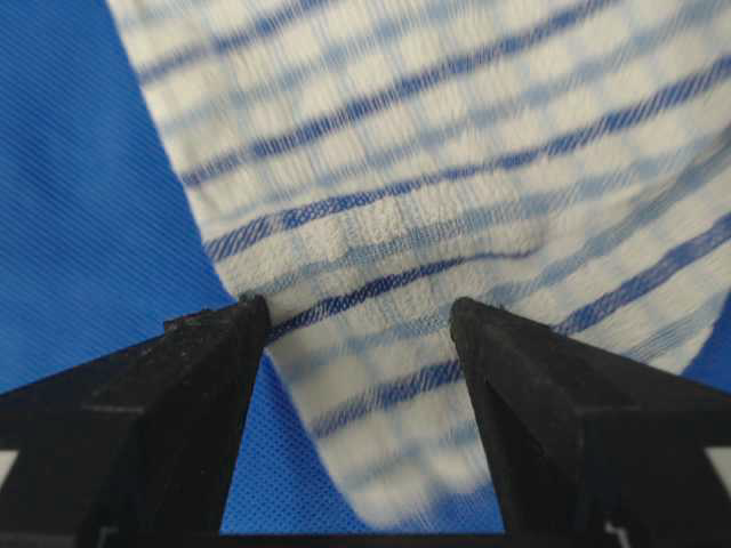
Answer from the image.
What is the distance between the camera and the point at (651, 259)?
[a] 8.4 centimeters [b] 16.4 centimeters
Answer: [b] 16.4 centimeters
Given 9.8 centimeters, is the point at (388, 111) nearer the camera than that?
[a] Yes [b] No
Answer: [b] No
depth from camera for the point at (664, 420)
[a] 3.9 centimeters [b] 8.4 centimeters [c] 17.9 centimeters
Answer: [b] 8.4 centimeters
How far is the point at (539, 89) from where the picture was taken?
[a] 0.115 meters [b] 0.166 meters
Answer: [b] 0.166 meters
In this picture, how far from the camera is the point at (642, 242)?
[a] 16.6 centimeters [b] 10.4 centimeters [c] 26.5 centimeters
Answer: [a] 16.6 centimeters
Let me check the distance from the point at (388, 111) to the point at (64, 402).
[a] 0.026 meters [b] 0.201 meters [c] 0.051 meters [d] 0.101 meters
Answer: [d] 0.101 meters
